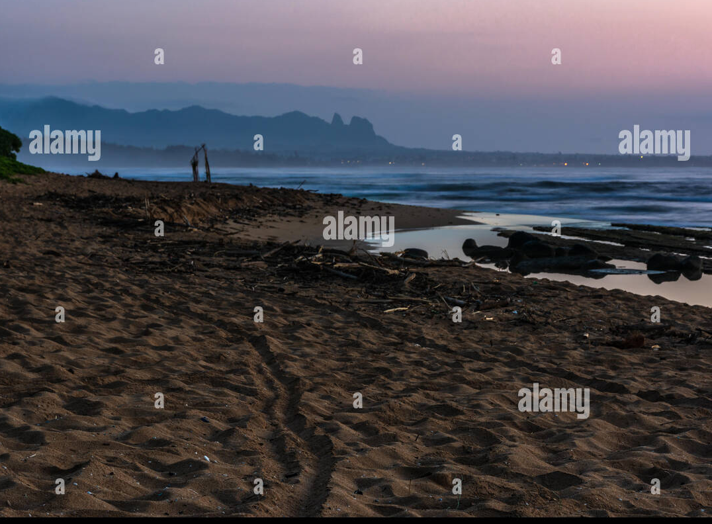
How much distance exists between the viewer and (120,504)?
132 inches

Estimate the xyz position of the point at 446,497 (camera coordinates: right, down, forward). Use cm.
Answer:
(55, 142, 372)

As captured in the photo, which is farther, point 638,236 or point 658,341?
point 638,236

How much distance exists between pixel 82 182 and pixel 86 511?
101 feet

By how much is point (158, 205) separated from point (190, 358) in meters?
15.7

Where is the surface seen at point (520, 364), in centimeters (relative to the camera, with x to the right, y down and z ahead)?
(185, 116, 694)

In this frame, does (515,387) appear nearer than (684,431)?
No

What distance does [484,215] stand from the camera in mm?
34804

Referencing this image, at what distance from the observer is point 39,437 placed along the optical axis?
4.12 m

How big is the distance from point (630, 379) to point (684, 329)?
10.2 ft

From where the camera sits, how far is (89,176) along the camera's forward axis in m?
35.5

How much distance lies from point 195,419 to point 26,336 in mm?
2680

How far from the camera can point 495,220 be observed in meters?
31.4

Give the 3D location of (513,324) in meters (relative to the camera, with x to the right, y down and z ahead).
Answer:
(2.29, 0.91, 8.96)

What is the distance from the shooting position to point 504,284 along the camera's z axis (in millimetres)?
11942

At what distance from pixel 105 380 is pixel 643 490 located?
4.33m

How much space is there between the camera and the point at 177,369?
5.99 meters

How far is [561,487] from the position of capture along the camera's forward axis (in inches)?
154

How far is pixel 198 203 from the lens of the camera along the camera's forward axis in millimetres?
23222

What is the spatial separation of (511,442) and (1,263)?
8913 mm
